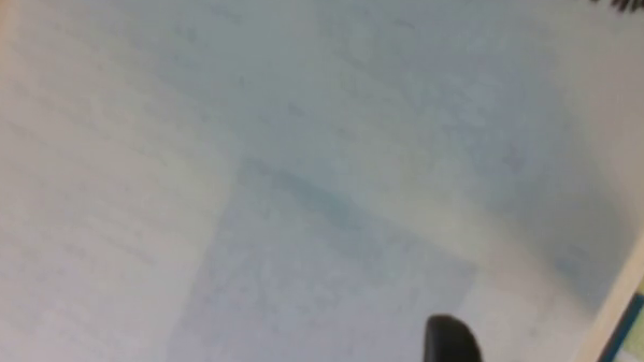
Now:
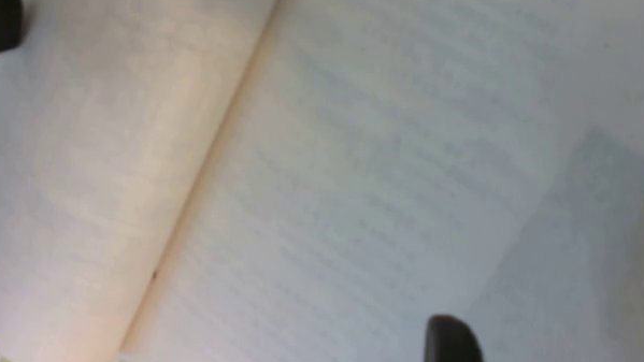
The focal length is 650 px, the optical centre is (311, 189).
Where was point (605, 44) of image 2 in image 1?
[246, 76]
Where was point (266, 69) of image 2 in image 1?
out of view
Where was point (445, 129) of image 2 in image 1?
[126, 167]
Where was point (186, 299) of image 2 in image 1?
out of view
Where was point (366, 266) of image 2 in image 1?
[71, 314]
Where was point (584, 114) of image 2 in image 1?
[237, 140]
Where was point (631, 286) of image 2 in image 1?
[298, 298]
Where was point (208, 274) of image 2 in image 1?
out of view
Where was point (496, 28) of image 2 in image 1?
[155, 69]
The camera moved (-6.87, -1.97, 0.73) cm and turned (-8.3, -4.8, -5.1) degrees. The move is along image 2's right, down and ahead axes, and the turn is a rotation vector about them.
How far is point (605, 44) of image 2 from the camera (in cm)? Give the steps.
Same point in image 1: (246, 76)
Lens distortion: small
Without the rotation = (246, 76) rotated by (8.3, 4.8, 5.1) degrees = (314, -27)
Shift in x = 314 - 605 = -291 px
Pixels from centre = 314 - 311 = 3 px
Depth = (focal length · move right - pixels from centre · move ahead) / shift = (650 · (-6.87) - 3 · 0.73) / (-291) = (-4465.5 - 2.19) / (-291) = -4467.69 / (-291) = 15.4 cm
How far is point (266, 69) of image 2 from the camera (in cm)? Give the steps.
Same point in image 1: out of view, so can't triangulate
Estimated depth ≈ 18.7 cm
